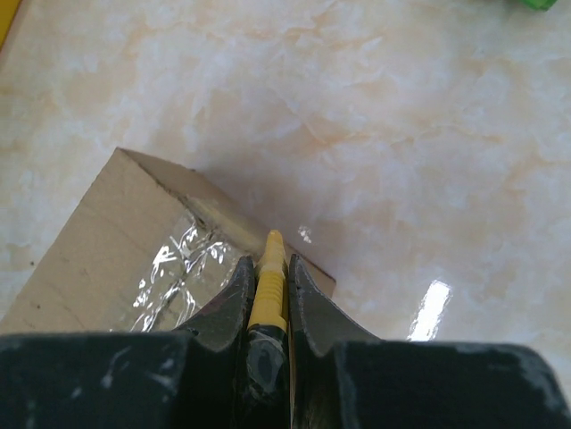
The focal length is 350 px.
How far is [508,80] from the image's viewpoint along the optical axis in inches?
10.44

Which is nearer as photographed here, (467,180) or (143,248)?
(143,248)

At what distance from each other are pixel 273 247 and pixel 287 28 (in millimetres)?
223

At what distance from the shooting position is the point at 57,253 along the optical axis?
8.59 inches

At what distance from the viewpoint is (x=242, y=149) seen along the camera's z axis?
11.97 inches

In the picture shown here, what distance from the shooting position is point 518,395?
3.1cm

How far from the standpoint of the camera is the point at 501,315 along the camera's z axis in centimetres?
26.5

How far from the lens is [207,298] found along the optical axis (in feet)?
0.655

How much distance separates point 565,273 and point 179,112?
338 millimetres

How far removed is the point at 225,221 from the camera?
0.708 ft

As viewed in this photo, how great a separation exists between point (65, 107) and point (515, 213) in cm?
41.0

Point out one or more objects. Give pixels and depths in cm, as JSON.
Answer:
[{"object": "yellow cutter", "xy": [266, 299], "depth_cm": 9.6}]

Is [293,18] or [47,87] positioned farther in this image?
[47,87]

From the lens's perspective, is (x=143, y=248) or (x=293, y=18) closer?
(x=143, y=248)

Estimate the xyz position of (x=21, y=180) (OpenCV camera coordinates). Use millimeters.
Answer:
(-264, -37, 346)

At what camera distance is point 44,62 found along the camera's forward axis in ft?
1.123

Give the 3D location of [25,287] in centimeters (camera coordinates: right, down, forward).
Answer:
(-16.8, 4.5, 22.3)

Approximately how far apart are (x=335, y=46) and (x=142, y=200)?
200 millimetres
